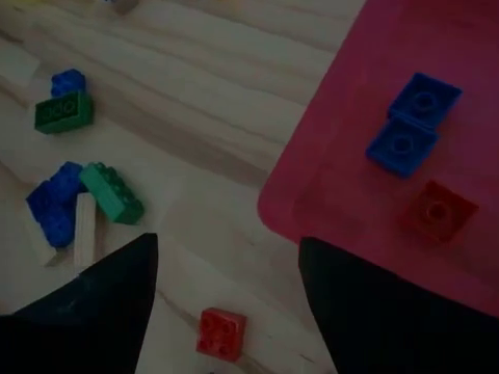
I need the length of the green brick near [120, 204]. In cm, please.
7.0
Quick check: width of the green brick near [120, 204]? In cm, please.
3.0
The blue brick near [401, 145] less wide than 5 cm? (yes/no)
yes
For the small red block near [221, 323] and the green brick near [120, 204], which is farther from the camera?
green brick
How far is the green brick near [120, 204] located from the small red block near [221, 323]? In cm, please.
13.2
